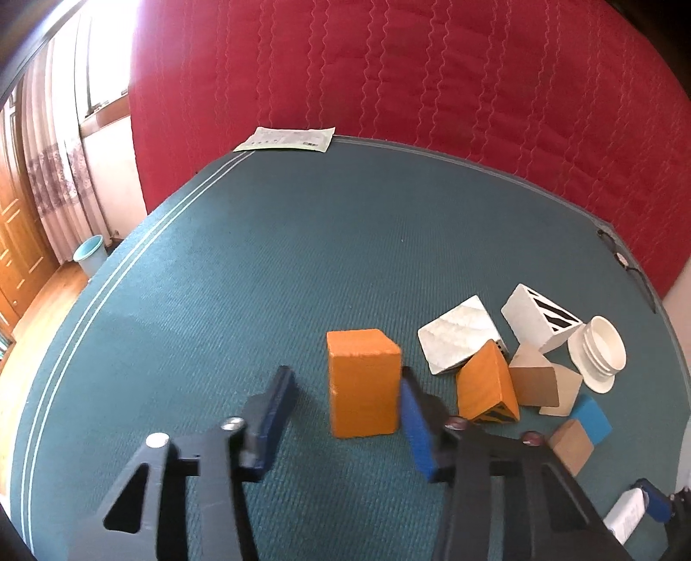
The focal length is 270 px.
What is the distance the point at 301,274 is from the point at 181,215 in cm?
15.6

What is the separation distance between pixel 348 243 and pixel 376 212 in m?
0.056

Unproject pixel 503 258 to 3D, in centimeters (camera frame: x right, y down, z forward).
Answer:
(14.1, -4.0, 20.9)

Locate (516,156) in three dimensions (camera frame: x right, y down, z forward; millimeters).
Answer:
(308, -269, 361)

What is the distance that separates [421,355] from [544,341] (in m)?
0.079

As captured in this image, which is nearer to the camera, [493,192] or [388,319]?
[388,319]

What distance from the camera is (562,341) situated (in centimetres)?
14.0

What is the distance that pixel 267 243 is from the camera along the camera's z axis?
0.194 meters

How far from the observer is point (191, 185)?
25.9cm

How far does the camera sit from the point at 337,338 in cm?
11.9

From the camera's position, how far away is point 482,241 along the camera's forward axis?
22.2 centimetres

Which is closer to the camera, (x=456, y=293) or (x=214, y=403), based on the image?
(x=214, y=403)

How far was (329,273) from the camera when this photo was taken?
0.584ft

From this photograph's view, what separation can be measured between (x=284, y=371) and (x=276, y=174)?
25.0 cm

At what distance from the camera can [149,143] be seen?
45.0cm

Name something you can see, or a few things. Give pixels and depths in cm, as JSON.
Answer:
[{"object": "paper leaflet", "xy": [287, 139], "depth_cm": 34.6}, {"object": "desk", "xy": [242, 268], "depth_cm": 17.6}, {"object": "upright orange block", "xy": [362, 382], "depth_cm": 10.4}]

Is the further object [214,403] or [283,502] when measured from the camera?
[214,403]

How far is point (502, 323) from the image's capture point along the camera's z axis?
16.1cm
